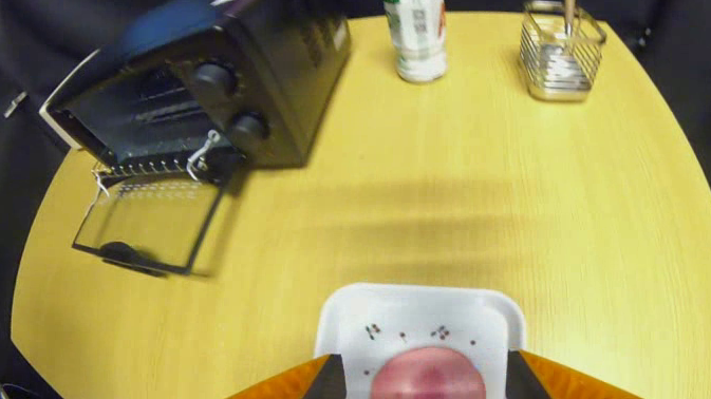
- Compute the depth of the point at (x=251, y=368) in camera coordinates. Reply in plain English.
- Looks like 25.9 centimetres.
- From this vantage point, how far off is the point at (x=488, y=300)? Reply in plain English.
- Roughly 22.3 centimetres from the viewpoint.
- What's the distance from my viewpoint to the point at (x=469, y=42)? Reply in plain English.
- Roughly 43.8 centimetres.
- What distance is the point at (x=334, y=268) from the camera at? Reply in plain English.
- 29.0 centimetres from the camera.
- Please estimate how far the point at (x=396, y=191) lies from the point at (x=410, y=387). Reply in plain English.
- Around 19.4 centimetres.
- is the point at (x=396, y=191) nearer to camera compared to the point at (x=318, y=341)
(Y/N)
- N.
